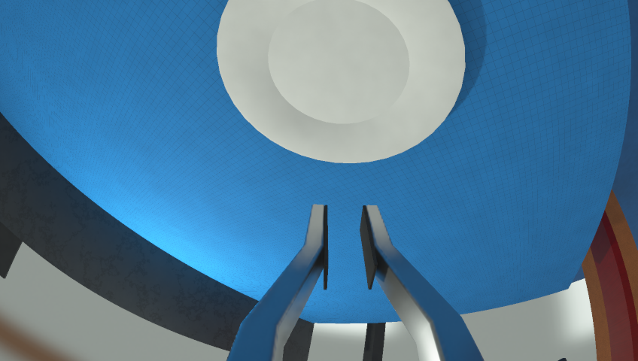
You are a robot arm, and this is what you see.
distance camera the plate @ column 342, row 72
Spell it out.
Two hundred thirty-nine millimetres.

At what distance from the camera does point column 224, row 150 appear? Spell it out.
Three hundred fifty-five millimetres.

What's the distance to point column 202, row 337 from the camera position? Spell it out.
Seven hundred eighty-four millimetres.

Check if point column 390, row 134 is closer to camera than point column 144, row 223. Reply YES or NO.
YES.

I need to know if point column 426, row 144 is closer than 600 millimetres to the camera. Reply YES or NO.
YES.

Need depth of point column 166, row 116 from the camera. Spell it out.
Three hundred twenty-two millimetres.

